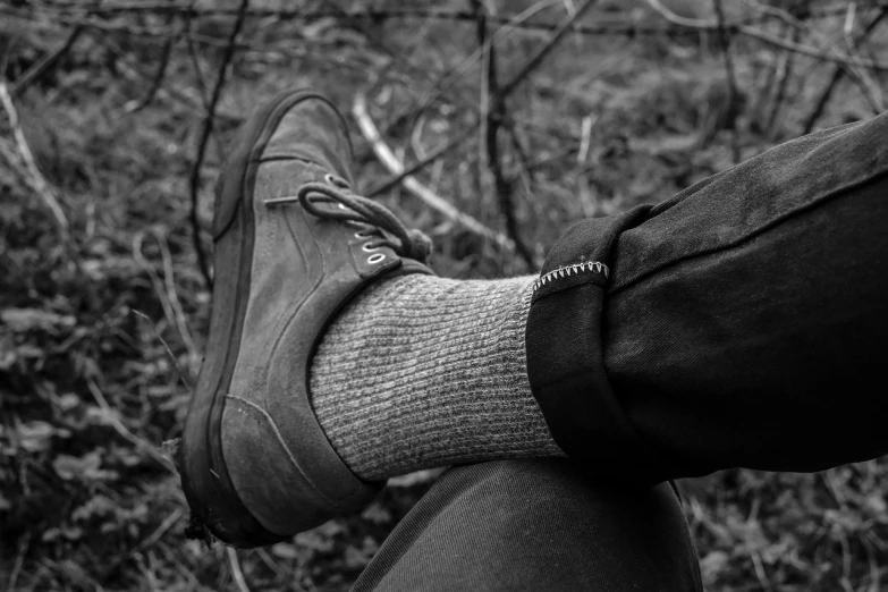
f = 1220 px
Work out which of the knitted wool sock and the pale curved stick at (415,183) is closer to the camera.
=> the knitted wool sock
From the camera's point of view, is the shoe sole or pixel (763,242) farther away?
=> the shoe sole
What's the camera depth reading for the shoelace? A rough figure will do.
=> 83 centimeters
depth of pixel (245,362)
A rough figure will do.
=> 78 centimeters
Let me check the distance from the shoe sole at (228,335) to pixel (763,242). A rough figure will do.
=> 37 centimeters
